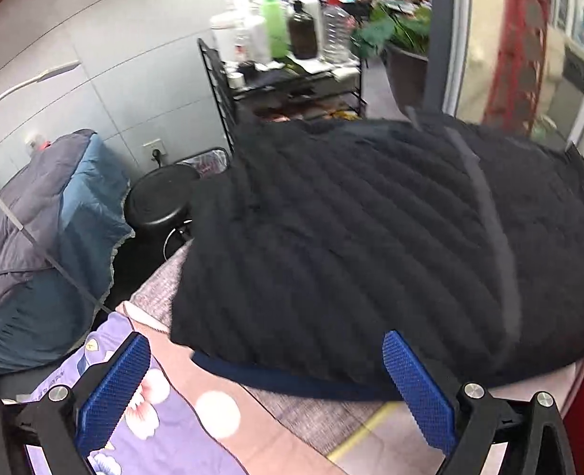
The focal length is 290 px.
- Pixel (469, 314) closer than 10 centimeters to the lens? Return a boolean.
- false
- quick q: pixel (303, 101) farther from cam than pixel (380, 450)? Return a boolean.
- true
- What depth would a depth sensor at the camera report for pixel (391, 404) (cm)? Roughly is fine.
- 32 centimeters from the camera.
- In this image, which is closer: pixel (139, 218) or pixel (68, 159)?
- Looks like pixel (68, 159).
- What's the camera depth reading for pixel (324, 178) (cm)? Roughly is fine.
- Depth: 26 centimeters.
